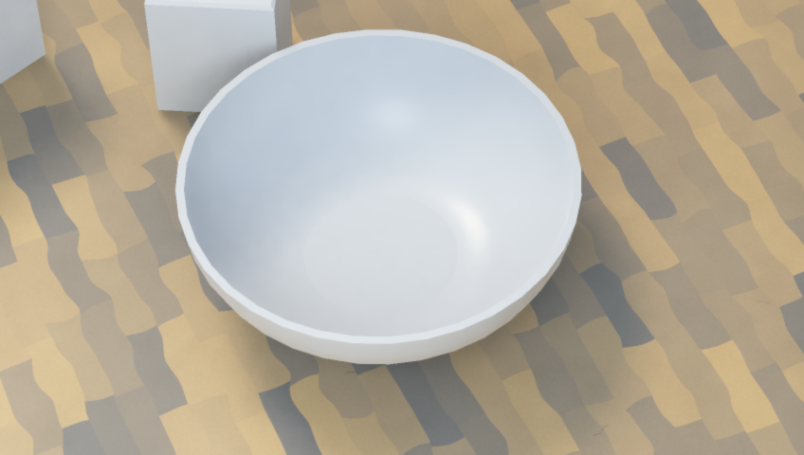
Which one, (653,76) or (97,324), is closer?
(97,324)

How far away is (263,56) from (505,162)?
100 millimetres

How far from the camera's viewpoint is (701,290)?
38.77 inches

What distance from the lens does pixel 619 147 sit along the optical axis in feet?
3.371

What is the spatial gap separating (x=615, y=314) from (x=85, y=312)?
0.634ft

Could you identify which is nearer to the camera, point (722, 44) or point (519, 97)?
point (519, 97)

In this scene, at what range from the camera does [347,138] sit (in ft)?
3.332

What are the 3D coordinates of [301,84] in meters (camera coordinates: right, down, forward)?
(-0.038, -0.053, 1.006)

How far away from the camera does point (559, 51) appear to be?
1058 millimetres

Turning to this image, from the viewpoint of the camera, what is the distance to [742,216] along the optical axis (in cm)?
100.6

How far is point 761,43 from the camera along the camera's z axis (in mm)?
1060

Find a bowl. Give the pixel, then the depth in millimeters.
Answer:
(378, 194), 1009 millimeters

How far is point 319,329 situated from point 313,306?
0.48 inches

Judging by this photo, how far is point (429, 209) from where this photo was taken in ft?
3.296

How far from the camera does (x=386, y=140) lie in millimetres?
1016

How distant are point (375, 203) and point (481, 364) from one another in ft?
0.266

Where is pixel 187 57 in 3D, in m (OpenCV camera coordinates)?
(-0.081, -0.064, 1.015)
